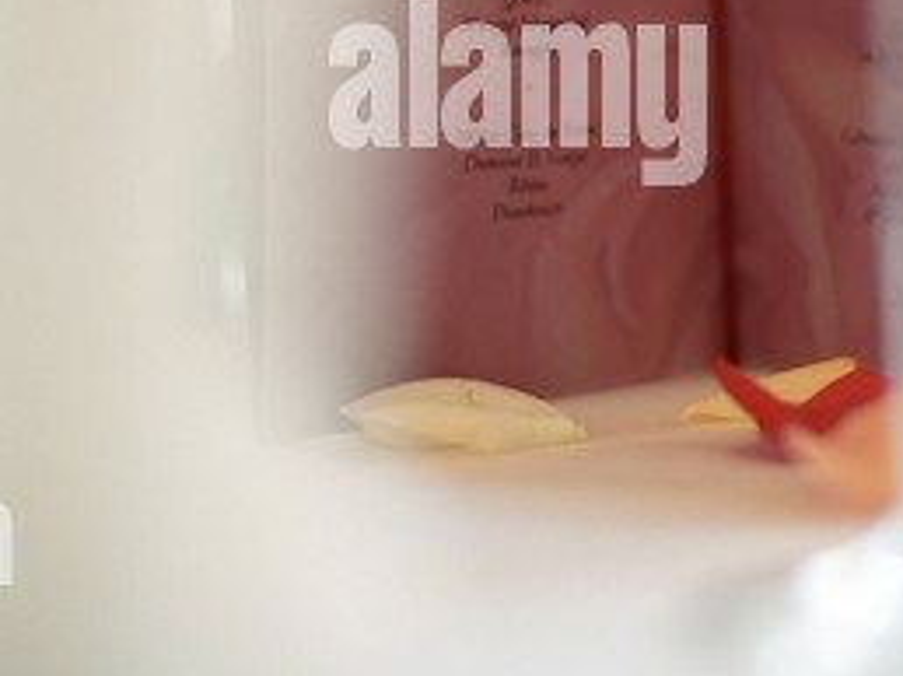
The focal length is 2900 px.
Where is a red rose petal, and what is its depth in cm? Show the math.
Position in the image: (810, 411)
Edge pixels: (722, 387), (876, 401)
Apparent size = √((876 − 722)² + (401 − 387)²) = 155 px
True size ≈ 3.7 cm
Depth = focal length × true size ÷ apparent size = 2900 × 3.7 ÷ 155 = 69.2 cm
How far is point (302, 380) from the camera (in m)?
0.714
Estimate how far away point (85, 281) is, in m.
0.699
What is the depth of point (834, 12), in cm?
76.4
